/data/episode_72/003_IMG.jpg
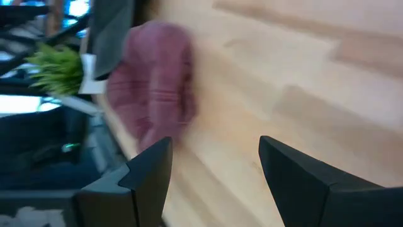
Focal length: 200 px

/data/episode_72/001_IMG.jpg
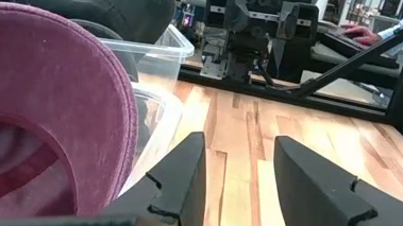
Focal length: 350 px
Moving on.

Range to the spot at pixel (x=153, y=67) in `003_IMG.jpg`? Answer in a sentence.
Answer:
It's roughly 24.4 centimetres from the lens.
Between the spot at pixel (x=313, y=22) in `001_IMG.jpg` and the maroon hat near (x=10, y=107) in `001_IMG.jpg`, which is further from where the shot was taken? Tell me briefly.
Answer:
Farther: the spot at pixel (x=313, y=22) in `001_IMG.jpg`
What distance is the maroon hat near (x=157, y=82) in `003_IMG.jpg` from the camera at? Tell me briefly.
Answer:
23.8 centimetres.
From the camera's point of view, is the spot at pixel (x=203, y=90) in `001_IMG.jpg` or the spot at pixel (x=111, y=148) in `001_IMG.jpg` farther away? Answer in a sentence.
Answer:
The spot at pixel (x=203, y=90) in `001_IMG.jpg` is farther.
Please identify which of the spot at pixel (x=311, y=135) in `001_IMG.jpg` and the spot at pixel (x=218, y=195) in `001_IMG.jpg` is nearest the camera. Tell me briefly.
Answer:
Should be the spot at pixel (x=218, y=195) in `001_IMG.jpg`.
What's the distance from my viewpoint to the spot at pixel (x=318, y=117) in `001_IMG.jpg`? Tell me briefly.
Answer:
Somewhere near 68.6 centimetres.
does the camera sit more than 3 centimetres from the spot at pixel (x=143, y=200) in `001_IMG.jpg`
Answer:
Yes.
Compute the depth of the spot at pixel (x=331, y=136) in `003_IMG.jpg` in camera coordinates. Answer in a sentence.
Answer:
It's 16.0 centimetres away.
